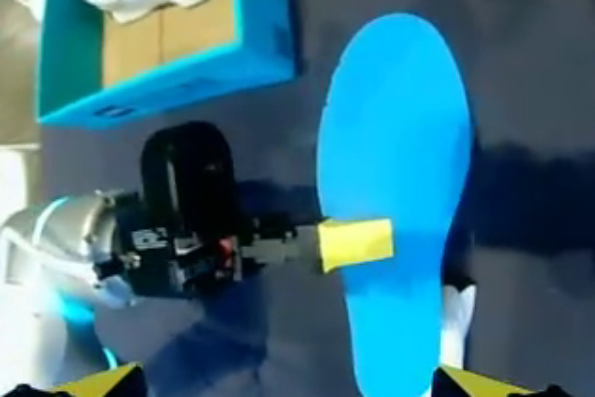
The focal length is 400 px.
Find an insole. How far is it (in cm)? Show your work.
Position in the image: (396, 132)
Edge pixels: (320, 198), (450, 219)
Size in the image = sqrt((450 - 320)^2 + (219 - 198)^2) = 132 px
Actual size: about 7.5 cm
Depth = focal length * actual size / size in the image = 400 * 7.5 / 132 = 22.7 cm
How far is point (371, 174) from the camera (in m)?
0.217
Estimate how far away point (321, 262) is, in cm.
21.2
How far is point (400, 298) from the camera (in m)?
0.229
